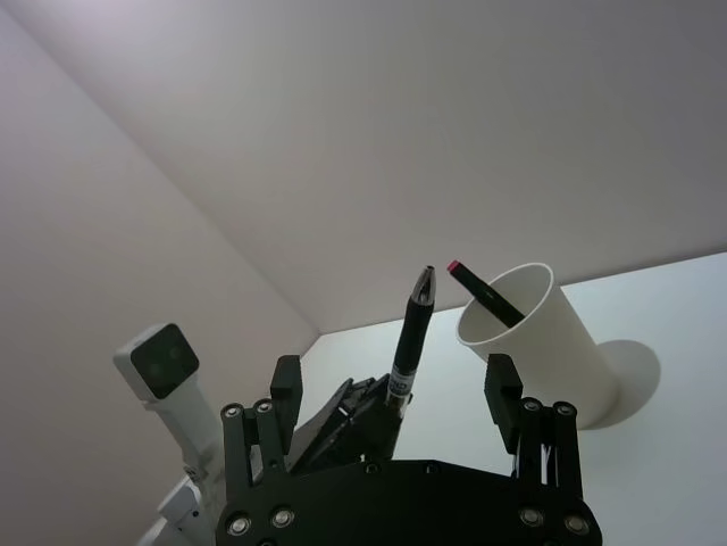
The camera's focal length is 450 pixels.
The estimated depth of the pen holder at 540,330 from the camera is thirty-one centimetres.
Comparing the point at 268,340 with the point at 381,236, the nearer to the camera is the point at 381,236.
In the real scene, the point at 381,236 and the pen holder at 540,330 are separated by forty centimetres, point to point.
Looking through the camera, the point at 22,344 is about seventy-eight centimetres away.
